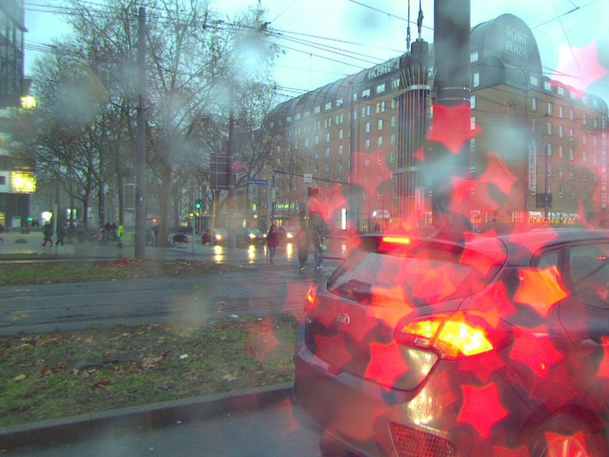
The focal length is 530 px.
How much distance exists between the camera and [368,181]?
629cm

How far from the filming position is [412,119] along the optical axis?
6.03 metres

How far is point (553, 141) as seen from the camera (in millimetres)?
74109

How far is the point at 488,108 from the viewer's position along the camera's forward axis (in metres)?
67.2

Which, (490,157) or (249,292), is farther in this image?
(490,157)

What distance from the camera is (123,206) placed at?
20.4 metres

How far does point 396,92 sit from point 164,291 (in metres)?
7.46

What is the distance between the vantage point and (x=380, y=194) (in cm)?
625

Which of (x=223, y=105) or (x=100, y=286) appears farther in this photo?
(x=223, y=105)

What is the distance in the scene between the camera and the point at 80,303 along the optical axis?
10.2 meters

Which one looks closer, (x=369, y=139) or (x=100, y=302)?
(x=369, y=139)

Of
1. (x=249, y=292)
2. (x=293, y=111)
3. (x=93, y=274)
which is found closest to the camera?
(x=249, y=292)

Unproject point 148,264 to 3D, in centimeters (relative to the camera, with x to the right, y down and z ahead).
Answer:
(-538, 118, 1837)

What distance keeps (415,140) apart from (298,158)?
15439 millimetres

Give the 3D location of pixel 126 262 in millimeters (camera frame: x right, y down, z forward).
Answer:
(-6319, 1160, 18875)

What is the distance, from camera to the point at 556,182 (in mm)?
74688

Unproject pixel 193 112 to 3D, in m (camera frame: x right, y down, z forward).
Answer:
(-6.83, -6.85, 32.44)

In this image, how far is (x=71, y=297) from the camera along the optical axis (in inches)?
428

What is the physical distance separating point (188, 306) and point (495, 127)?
6367 cm

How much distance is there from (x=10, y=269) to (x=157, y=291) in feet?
24.1

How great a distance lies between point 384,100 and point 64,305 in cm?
709

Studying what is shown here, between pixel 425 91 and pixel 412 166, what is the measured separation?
36.8 inches

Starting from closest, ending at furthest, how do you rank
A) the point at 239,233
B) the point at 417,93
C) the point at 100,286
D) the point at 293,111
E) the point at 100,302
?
1. the point at 417,93
2. the point at 100,302
3. the point at 100,286
4. the point at 293,111
5. the point at 239,233
